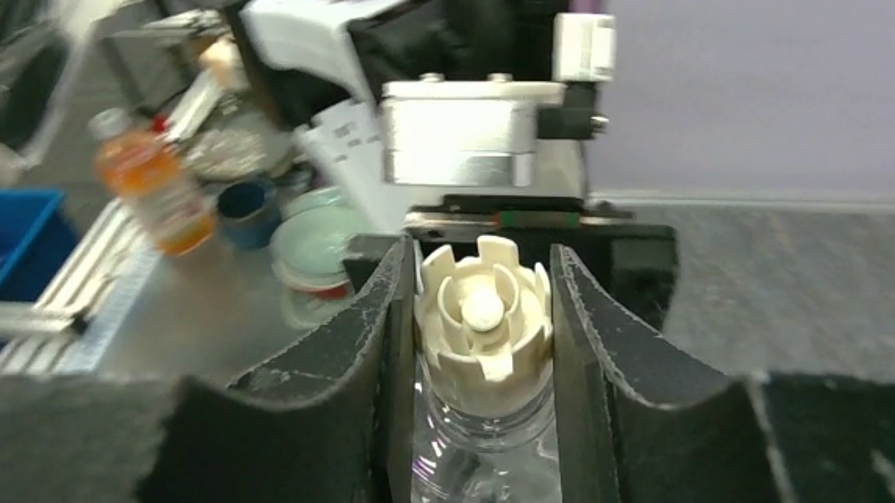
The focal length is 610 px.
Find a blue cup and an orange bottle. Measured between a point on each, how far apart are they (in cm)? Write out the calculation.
Blue cup: pixel (247, 206), depth ≈ 81.4 cm
Orange bottle: pixel (136, 166), depth ≈ 70.0 cm
Offset in the image plane ≈ 9.8 cm
Depth offset = 81.4 - 70.0 = 11.4 cm
Distance = √(offset in the image plane² + depth offset²) = √(9.8² + 11.4²) = 15.0 cm
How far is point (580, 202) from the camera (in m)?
0.21
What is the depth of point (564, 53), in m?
0.17
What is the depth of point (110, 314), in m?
0.74
